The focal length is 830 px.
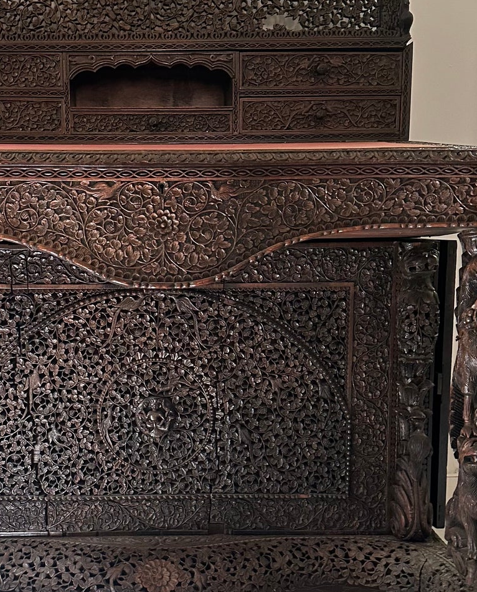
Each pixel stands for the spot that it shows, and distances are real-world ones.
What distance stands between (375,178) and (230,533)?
3.52ft

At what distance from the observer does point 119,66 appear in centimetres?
212

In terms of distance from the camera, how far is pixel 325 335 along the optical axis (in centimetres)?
215

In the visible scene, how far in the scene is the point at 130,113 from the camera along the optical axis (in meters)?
2.11

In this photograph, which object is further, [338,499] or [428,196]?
[338,499]

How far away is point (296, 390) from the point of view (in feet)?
7.12

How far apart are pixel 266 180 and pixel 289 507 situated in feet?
3.32

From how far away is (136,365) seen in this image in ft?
6.94

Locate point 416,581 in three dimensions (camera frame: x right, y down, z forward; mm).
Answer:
(422, 684, 2041)

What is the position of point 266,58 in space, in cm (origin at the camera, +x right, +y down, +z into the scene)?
(7, -60, 213)

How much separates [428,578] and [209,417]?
2.11 ft

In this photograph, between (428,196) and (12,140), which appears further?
(12,140)

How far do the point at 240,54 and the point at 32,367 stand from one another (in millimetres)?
954

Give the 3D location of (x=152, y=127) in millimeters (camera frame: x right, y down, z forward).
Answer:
(-220, -432, 2126)

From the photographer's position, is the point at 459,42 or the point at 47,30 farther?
the point at 459,42

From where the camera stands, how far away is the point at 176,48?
82.8 inches

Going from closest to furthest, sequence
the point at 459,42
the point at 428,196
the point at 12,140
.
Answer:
the point at 428,196 < the point at 12,140 < the point at 459,42

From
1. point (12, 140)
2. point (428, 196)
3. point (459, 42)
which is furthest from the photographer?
point (459, 42)

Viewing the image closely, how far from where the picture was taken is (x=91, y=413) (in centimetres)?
213

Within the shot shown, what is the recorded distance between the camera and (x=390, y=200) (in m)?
1.57

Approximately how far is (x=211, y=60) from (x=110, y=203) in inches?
30.4

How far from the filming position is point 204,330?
6.97 feet

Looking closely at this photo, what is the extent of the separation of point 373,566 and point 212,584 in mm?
396
